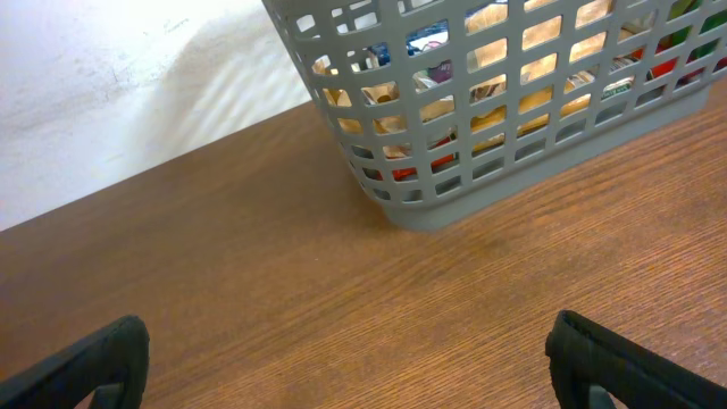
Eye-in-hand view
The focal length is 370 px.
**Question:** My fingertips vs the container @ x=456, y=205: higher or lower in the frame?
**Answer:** lower

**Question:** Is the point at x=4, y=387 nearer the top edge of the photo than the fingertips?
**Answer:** no

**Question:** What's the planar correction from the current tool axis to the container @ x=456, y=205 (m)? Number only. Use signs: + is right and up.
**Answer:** 0.077, -0.064

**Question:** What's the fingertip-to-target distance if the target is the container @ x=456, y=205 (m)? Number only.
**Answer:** 0.230

